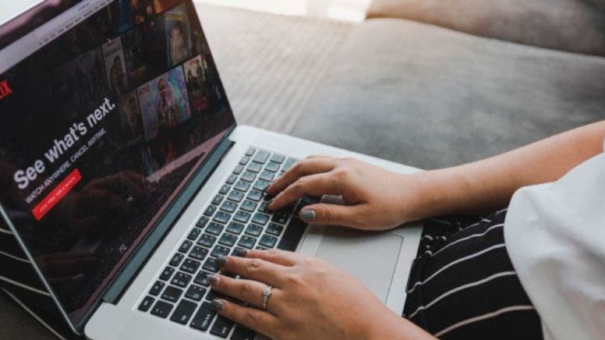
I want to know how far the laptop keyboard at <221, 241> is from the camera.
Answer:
71.4 centimeters
